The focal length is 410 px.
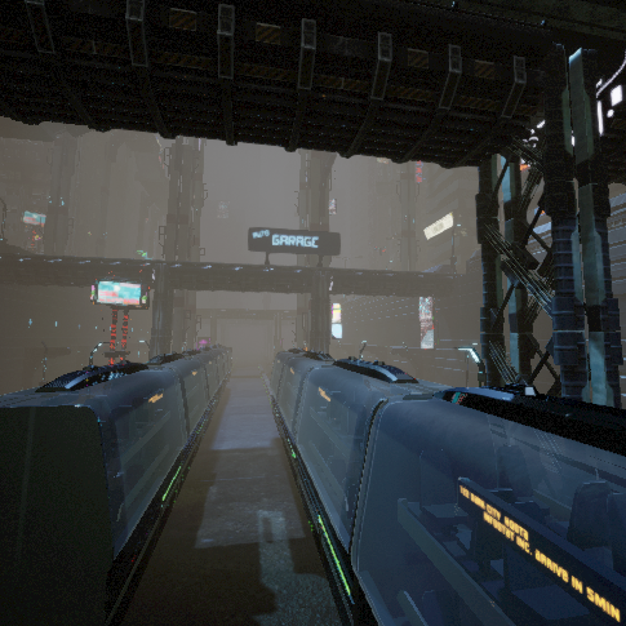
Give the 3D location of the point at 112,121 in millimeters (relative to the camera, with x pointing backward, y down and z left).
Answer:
(-8439, -3897, 4019)

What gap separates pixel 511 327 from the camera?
34.3 feet

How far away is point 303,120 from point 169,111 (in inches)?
100

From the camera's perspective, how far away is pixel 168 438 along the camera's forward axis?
15228 millimetres

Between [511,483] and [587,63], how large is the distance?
857cm

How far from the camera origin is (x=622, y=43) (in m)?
7.87

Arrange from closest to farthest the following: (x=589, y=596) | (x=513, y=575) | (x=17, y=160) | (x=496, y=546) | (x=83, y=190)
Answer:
(x=589, y=596) < (x=513, y=575) < (x=496, y=546) < (x=17, y=160) < (x=83, y=190)

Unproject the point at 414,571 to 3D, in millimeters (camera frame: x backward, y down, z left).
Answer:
(-7110, 4278, -1735)

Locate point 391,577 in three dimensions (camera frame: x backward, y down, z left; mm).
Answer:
(-7046, 4323, -1330)

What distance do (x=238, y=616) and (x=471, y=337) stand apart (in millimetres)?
30275

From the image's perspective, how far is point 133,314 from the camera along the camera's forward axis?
252ft

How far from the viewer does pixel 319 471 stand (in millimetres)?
14295

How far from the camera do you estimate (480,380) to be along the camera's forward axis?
41.4 ft

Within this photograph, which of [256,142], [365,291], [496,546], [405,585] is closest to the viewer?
[496,546]

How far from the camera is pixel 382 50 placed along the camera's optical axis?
6787 millimetres

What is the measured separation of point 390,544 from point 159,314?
33.7m

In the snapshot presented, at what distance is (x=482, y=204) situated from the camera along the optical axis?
33.8 feet

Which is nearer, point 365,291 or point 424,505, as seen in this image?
point 424,505

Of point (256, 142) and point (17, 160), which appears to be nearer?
point (256, 142)

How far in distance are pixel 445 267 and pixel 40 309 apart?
136 ft

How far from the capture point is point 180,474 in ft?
50.1

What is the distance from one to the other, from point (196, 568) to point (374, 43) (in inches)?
585

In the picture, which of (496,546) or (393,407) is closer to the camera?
(496,546)
